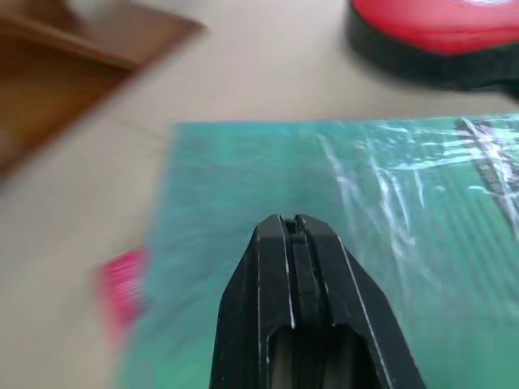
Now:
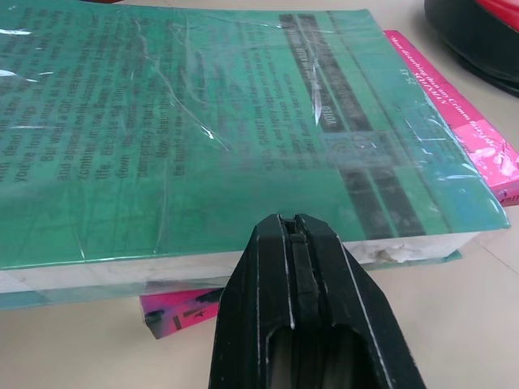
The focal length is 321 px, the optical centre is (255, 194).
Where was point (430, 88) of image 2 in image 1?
hidden
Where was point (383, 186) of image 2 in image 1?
hidden
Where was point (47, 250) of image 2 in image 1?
out of view
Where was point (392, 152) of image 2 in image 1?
hidden
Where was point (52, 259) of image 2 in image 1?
out of view
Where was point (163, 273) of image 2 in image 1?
out of view
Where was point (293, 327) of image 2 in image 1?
on the gripper
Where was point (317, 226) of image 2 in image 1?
on the gripper
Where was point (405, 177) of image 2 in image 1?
hidden
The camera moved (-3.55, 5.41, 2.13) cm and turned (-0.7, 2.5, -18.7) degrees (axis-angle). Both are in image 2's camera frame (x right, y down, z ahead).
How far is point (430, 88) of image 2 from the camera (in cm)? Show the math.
In image 1: hidden, so can't triangulate
Estimated depth ≈ 21.8 cm
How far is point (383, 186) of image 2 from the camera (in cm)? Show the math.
In image 1: hidden, so can't triangulate
Estimated depth ≈ 12.1 cm
